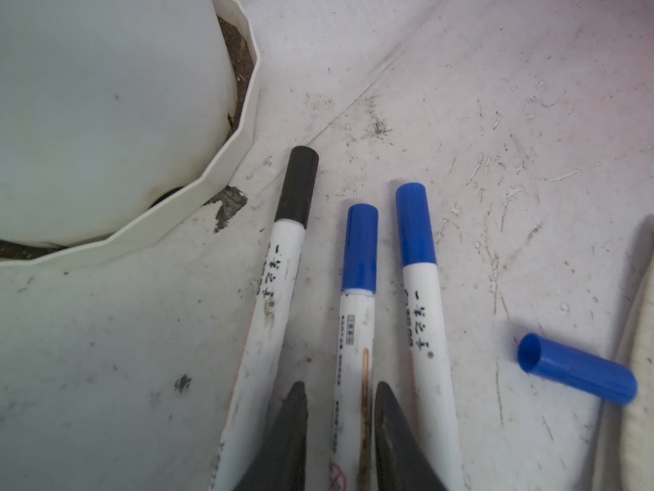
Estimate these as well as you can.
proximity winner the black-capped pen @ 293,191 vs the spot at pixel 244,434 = The spot at pixel 244,434.
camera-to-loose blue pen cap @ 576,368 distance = 0.092 m.
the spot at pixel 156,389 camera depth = 0.108 m.
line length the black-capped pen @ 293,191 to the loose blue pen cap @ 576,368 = 0.122 m.
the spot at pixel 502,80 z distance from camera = 0.148 m.
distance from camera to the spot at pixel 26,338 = 0.117 m.
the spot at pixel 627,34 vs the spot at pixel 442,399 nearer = The spot at pixel 442,399.
